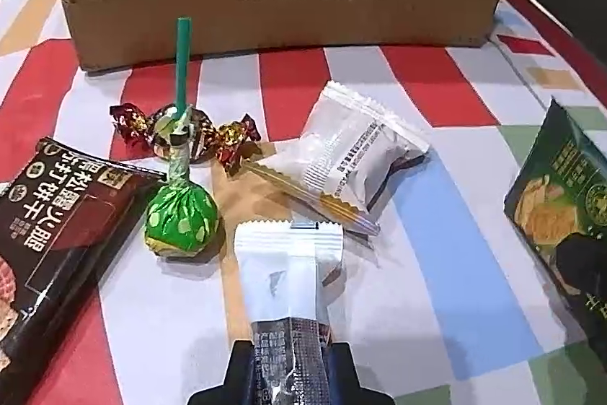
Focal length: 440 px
**Question:** To line the green candy at pixel (181, 223) up horizontally with the white packet at pixel (285, 258) in the image, which way should it not slide, right or left?
A. right
B. left
**Answer:** B.

**Question:** Scanning the photo from the right edge inward, does the green candy at pixel (181, 223) show up later than the white packet at pixel (285, 258)?
A. no
B. yes
**Answer:** B.

